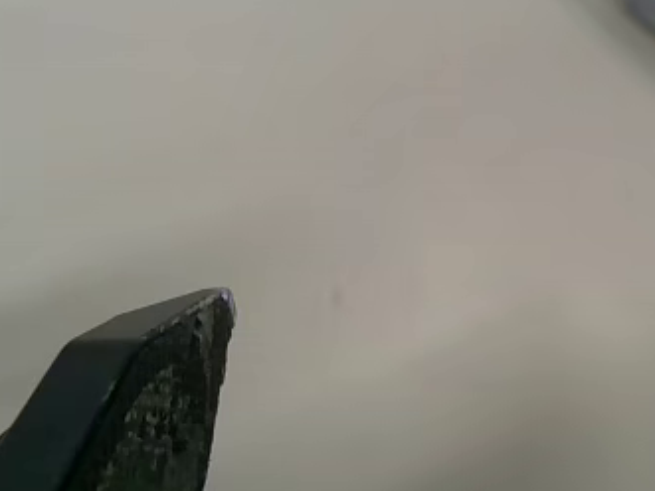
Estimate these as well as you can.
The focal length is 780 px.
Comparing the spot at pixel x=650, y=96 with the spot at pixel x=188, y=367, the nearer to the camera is the spot at pixel x=188, y=367.
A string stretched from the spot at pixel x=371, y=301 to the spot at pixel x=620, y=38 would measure 14.6 cm.
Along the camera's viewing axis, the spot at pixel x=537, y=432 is 14.8 cm out.
